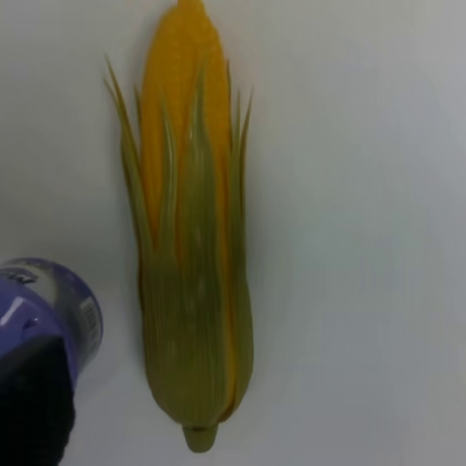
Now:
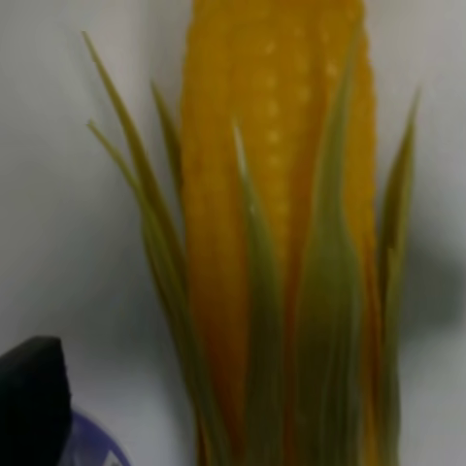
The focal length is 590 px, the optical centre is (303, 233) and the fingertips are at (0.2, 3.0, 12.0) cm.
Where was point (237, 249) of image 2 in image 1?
[159, 141]
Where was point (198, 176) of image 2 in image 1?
[146, 110]
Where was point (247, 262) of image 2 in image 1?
[162, 145]
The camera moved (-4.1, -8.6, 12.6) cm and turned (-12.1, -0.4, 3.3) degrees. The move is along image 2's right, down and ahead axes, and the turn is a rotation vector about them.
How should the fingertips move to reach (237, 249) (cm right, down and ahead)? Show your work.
Same point in image 1: (159, 141)
Lens distortion: small
With the camera's turn undone = (159, 141) rotated by (12.1, 0.4, -3.3) degrees = (146, 16)
Disparity in y = 16 - 249 = -233 px
Pixels from centre = 16 - 233 = -217 px
Depth = (focal length × move down - pixels from centre × move ahead) / disparity = (590 × (-8.6) - (-217) × 12.6) / (-233) = (-5074 - (-2734.2)) / (-233) = -2339.8 / (-233) = 10.0 cm
Right of the camera = (x - centre x) × depth / focal length = (237 - 303) × 10.0 / 590 = -1.1 cm
Down from the camera = (y - centre y) × depth / focal length = (249 - 233) × 10.0 / 590 = 0.3 cm
Offset = (right, down, depth) - fingertips = (-1.1, 0.3, 10.0) - (0.2, 3.0, 12.0) = (-1.3, -2.7, -2.0) cm
Between the fingers? no
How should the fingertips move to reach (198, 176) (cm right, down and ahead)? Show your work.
Same point in image 1: (146, 110)
Lens distortion: small
With the camera's turn undone = (146, 110) rotated by (12.1, 0.4, -3.3) degrees = (129, -18)
Disparity in y = -18 - 176 = -194 px
Pixels from centre = -18 - 233 = -251 px
Depth = (focal length × move down - pixels from centre × move ahead) / disparity = (590 × (-8.6) - (-251) × 12.6) / (-194) = (-5074 - (-3162.6)) / (-194) = -1911.4 / (-194) = 9.9 cm
Right of the camera = (x - centre x) × depth / focal length = (198 - 303) × 9.9 / 590 = -1.8 cm
Down from the camera = (y - centre y) × depth / focal length = (176 - 233) × 9.9 / 590 = -1.0 cm
Offset = (right, down, depth) - fingertips = (-1.8, -1.0, 9.9) - (0.2, 3.0, 12.0) = (-2.0, -4.0, -2.1) cm
Between the fingers? no
